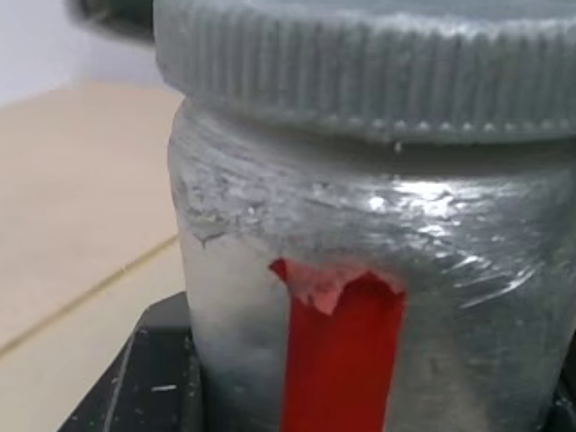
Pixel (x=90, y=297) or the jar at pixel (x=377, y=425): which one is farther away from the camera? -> pixel (x=90, y=297)
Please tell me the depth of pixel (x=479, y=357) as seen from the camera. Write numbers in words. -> six centimetres
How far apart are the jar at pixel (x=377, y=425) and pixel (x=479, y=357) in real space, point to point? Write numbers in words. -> one centimetre
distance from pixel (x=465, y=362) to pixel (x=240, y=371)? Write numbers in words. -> two centimetres
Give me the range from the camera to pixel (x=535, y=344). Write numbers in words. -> six centimetres
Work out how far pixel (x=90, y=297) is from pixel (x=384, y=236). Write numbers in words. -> thirty-two centimetres
